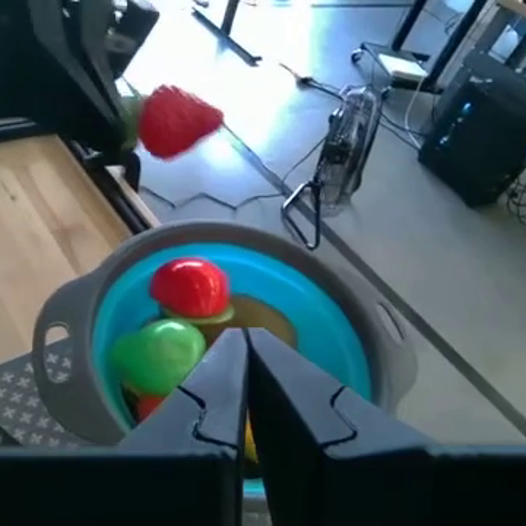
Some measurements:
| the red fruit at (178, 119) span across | 3.0 cm |
